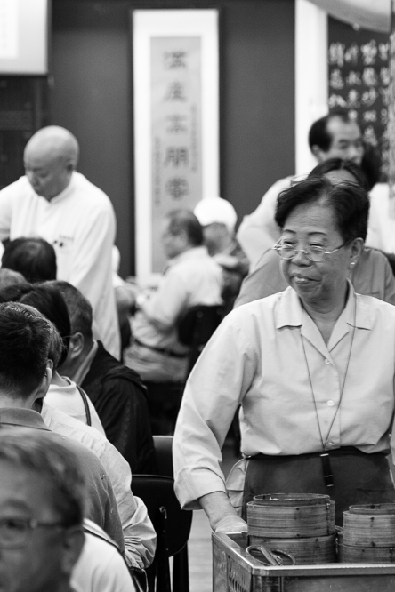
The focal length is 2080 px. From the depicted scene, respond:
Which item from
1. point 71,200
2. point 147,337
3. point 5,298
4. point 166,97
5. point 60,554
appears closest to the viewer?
point 60,554

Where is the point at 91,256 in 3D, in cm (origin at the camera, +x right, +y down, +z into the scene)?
(-53, -20, 1049)

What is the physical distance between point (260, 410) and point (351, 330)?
12.3 inches

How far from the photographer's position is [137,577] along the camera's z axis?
4.98 metres

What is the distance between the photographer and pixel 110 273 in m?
10.7

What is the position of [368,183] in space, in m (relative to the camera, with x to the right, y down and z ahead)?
(0.68, -0.45, 8.27)

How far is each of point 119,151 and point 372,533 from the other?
16.5 meters

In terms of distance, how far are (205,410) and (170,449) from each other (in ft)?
5.02

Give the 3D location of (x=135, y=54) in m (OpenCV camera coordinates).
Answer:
(-0.59, -2.32, 20.02)

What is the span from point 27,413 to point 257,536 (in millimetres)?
647

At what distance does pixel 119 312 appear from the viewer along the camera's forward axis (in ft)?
47.7

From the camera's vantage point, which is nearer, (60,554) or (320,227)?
(60,554)

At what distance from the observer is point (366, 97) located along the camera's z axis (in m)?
17.8

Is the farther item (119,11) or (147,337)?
(119,11)

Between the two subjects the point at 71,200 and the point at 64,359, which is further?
the point at 71,200

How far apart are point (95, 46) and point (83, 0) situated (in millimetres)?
471

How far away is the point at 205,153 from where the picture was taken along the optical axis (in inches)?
799

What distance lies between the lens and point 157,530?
6.03 metres

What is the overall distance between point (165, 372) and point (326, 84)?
4738 mm

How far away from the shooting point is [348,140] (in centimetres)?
943

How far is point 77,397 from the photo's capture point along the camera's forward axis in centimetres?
560

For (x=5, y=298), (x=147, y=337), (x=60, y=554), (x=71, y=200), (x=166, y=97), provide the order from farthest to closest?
1. (x=166, y=97)
2. (x=147, y=337)
3. (x=71, y=200)
4. (x=5, y=298)
5. (x=60, y=554)

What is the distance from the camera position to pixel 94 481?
412 cm
